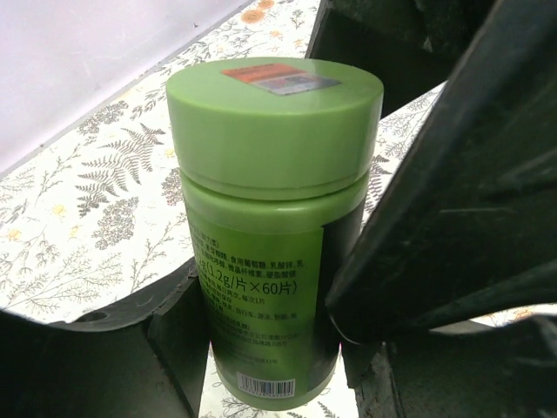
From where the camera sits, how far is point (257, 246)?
0.251ft

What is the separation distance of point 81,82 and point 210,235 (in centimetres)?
53.4

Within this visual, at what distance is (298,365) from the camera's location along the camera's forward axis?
103 mm

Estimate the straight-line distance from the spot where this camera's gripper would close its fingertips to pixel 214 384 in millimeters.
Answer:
223

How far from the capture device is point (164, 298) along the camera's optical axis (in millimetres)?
88

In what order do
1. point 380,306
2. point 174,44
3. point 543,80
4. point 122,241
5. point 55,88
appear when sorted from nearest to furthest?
point 543,80
point 380,306
point 122,241
point 55,88
point 174,44

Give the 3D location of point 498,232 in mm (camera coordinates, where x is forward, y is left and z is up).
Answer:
(46, -30, -3)

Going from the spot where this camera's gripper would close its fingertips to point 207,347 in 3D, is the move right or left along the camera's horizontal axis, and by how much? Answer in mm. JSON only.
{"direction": "left", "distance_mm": 25}

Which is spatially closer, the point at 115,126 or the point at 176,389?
the point at 176,389

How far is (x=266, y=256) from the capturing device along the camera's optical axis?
0.078m

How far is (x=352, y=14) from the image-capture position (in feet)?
0.361

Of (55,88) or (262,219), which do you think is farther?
(55,88)

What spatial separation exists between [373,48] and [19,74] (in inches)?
19.59

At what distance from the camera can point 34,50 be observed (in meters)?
0.428

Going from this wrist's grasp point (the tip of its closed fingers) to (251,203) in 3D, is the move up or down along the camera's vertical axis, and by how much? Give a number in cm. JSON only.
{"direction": "up", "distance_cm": 2.1}

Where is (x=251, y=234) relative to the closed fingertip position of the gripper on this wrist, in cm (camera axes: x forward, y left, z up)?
(-7.5, 0.4, 1.4)

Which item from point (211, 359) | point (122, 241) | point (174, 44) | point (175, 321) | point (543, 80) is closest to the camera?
point (543, 80)

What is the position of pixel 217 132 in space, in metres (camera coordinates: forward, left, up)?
(0.063, 0.012, 0.015)

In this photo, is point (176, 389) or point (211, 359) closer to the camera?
point (176, 389)

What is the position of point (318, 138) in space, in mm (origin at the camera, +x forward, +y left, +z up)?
(63, -7, 14)

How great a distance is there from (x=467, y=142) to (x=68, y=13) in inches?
21.73

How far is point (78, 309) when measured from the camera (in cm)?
35.9

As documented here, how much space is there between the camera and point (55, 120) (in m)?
0.493

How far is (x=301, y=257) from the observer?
0.079m

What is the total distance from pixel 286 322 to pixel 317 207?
3.7 cm

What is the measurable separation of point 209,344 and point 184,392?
0.030 metres

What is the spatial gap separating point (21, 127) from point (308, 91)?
0.549 metres
